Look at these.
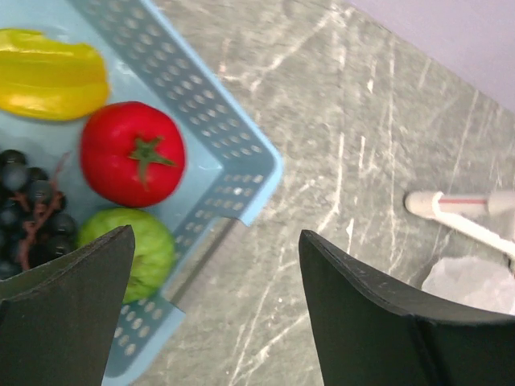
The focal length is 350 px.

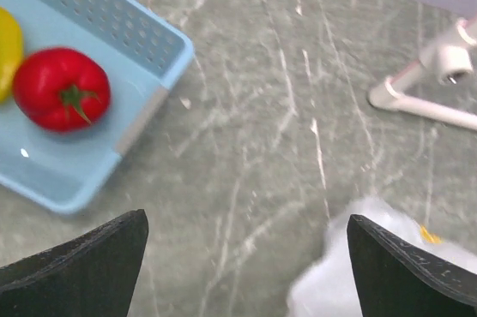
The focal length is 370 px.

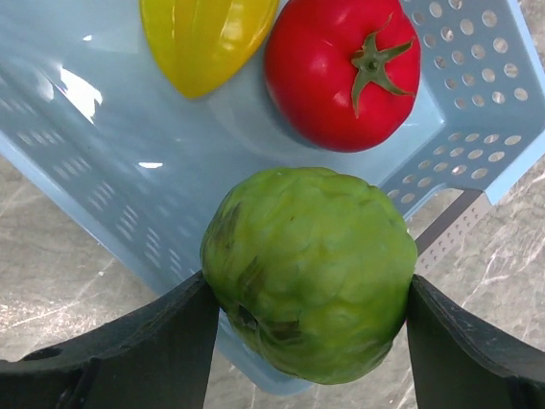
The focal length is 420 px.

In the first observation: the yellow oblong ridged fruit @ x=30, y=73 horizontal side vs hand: left
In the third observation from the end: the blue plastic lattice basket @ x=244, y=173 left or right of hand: right
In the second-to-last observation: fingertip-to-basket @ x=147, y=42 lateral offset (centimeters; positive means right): -11.7
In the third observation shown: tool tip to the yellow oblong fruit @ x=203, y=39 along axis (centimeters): 10.0
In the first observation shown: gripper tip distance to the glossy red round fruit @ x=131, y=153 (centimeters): 12.3
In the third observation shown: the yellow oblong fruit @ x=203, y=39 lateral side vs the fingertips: left
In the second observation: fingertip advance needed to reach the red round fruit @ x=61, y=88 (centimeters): 19.0
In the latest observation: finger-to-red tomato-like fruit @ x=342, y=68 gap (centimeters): 10.0
